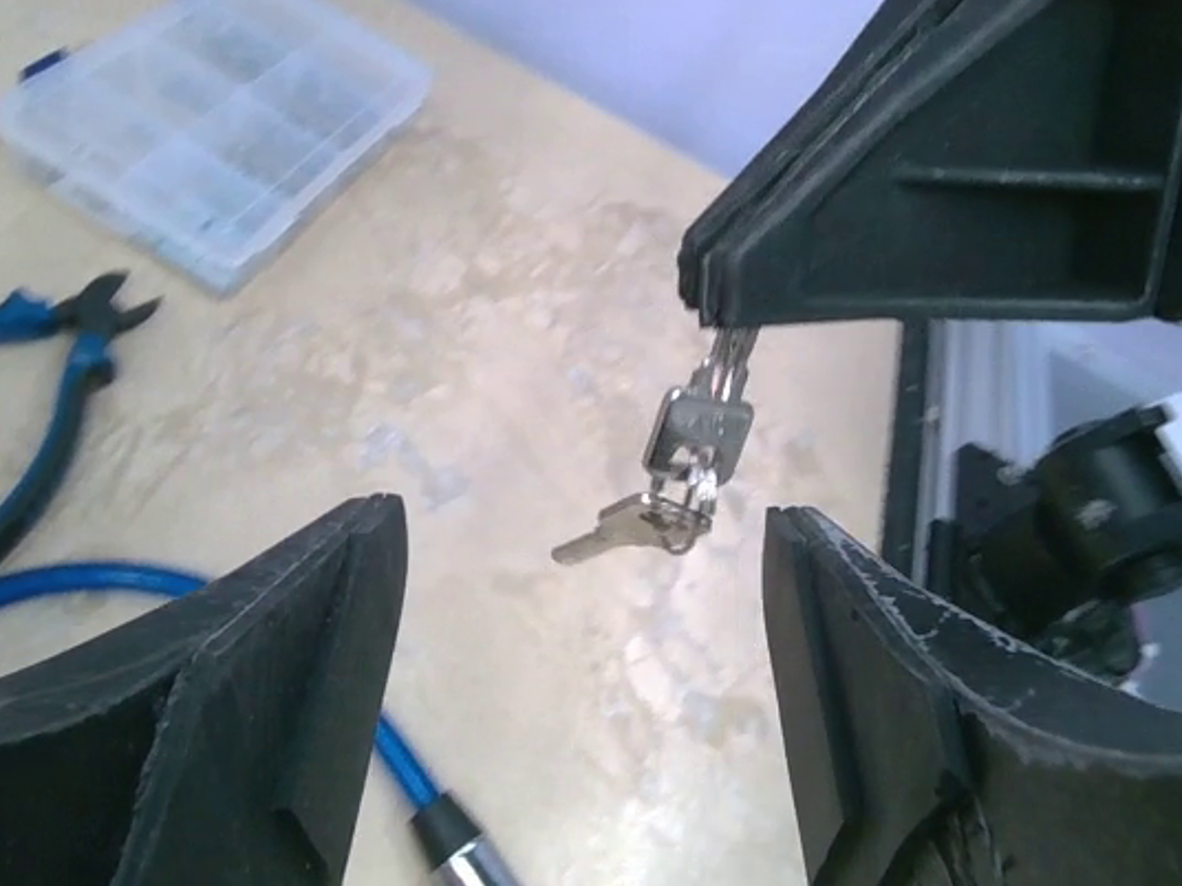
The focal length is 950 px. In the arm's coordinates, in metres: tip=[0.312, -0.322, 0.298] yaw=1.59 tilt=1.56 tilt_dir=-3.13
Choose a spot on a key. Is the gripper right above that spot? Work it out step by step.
Key: pixel (647, 521)
Going straight down, the gripper lands: below the image
Error right in the image ~ 0.016 m
Error up in the image ~ 0.012 m
Image right, in the arm's axes = (cos(yaw), sin(yaw)) = (cos(1.59), sin(1.59)) = (-0.019, 1.000)
Image up, in the arm's axes = (-sin(yaw), cos(yaw)) = (-1.000, -0.019)
Move = error right * image right + error up * image up = 0.016 * (-0.019, 1.000) + 0.012 * (-1.000, -0.019) = (-0.012, 0.016) m
New position = tip + move = (0.312, -0.322) + (-0.012, 0.016) = (0.300, -0.306) m
Length of the move = sqrt((-0.012)**2 + 0.016**2) = 0.02000 m
Lined up (within 0.02 m)? 0.02000 >= 0.02, so no
